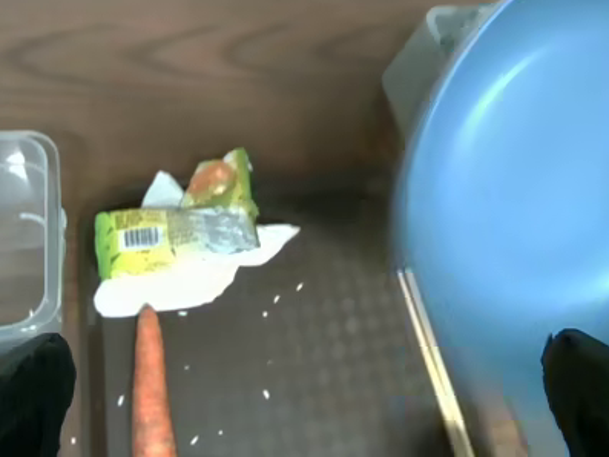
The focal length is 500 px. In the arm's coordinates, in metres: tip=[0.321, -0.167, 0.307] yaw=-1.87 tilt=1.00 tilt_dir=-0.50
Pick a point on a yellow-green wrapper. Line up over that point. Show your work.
Yellow-green wrapper: pixel (177, 236)
Where the gripper would land: (181, 433)
Error right in the image ≈ -0.023 m
Error up in the image ≈ 0.136 m
Image right, in the arm's axes = (cos(yaw), sin(yaw)) = (cos(-1.87), sin(-1.87)) = (-0.295, -0.956)
Image up, in the arm's axes = (-sin(yaw), cos(yaw)) = (0.956, -0.295)
Move = error right × image right + error up × image up = -0.023 × (-0.295, -0.956) + 0.136 × (0.956, -0.295) = (0.137, -0.018) m
Target = tip + move = (0.321, -0.167) + (0.137, -0.018) = (0.458, -0.185) m
Distance to move = √(0.137² + (-0.018)²) = 0.138 m
Lined up before the move (within 0.02 m)? 0.138 ≥ 0.02, so no
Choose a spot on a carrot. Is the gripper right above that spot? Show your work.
Carrot: pixel (149, 388)
Where the gripper would land: (181, 433)
Error right in the image ≈ -0.027 m
Error up in the image ≈ 0.026 m
Image right, in the arm's axes = (cos(yaw), sin(yaw)) = (cos(-1.87), sin(-1.87)) = (-0.295, -0.956)
Image up, in the arm's axes = (-sin(yaw), cos(yaw)) = (0.956, -0.295)
Move = error right × image right + error up × image up = -0.027 × (-0.295, -0.956) + 0.026 × (0.956, -0.295) = (0.033, 0.018) m
Target = tip + move = (0.321, -0.167) + (0.033, 0.018) = (0.354, -0.149) m
Distance to move = √(0.033² + 0.018²) = 0.038 m
Lined up (within 0.02 m)? 0.038 ≥ 0.02, so no
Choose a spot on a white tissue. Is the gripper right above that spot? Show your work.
White tissue: pixel (200, 286)
Where the gripper would land: (181, 433)
Error right in the image ≈ -0.001 m
Error up in the image ≈ 0.103 m
Image right, in the arm's axes = (cos(yaw), sin(yaw)) = (cos(-1.87), sin(-1.87)) = (-0.295, -0.956)
Image up, in the arm's axes = (-sin(yaw), cos(yaw)) = (0.956, -0.295)
Move = error right × image right + error up × image up = -0.001 × (-0.295, -0.956) + 0.103 × (0.956, -0.295) = (0.099, -0.029) m
Target = tip + move = (0.321, -0.167) + (0.099, -0.029) = (0.420, -0.196) m
Distance to move = √(0.099² + (-0.029)²) = 0.103 m
Lined up (within 0.02 m)? 0.103 ≥ 0.02, so no
